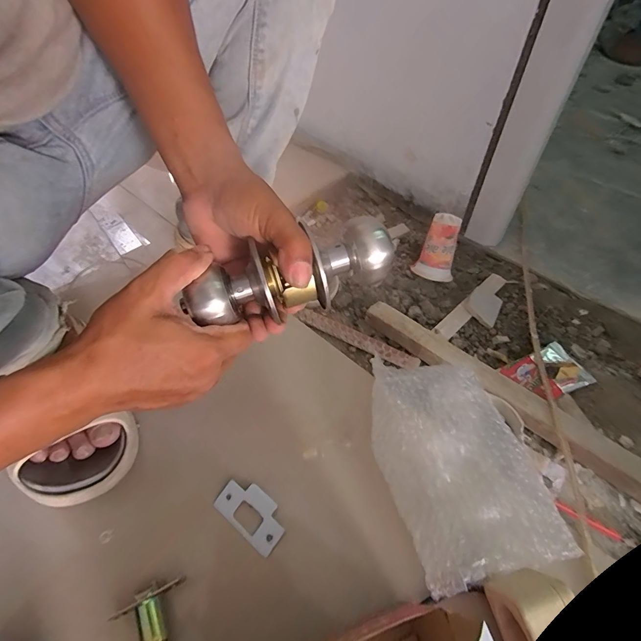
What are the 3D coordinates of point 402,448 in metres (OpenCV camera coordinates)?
(0.076, 0.118, 0.331)

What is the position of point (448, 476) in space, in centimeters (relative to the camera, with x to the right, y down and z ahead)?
(10.9, 13.3, 30.5)

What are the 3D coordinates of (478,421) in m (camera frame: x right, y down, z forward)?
(0.152, 0.097, 0.345)

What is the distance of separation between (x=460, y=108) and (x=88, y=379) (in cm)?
60.1

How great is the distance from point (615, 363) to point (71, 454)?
657 millimetres

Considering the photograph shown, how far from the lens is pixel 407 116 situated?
0.604 m

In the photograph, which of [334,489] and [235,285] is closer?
[235,285]

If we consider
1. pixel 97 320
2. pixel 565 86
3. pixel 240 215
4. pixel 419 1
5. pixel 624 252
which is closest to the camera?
pixel 97 320

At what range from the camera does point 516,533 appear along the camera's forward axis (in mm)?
270

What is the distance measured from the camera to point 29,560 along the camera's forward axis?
1.057 ft

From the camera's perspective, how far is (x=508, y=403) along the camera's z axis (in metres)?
0.425

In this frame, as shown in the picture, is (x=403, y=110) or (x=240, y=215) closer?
(x=240, y=215)

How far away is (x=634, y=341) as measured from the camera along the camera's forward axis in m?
0.509

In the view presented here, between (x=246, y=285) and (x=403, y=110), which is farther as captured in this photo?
(x=403, y=110)

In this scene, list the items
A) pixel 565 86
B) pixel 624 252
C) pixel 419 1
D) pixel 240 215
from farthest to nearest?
pixel 624 252 > pixel 419 1 > pixel 565 86 > pixel 240 215

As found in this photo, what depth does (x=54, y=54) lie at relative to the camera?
255 millimetres

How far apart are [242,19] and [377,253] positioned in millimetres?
256

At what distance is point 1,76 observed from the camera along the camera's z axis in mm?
218

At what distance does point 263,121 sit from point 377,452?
373 millimetres

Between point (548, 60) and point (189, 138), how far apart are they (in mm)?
498

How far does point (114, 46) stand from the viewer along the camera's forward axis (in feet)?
0.831

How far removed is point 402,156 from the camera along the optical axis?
64.8cm

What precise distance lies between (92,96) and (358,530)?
45.4 centimetres
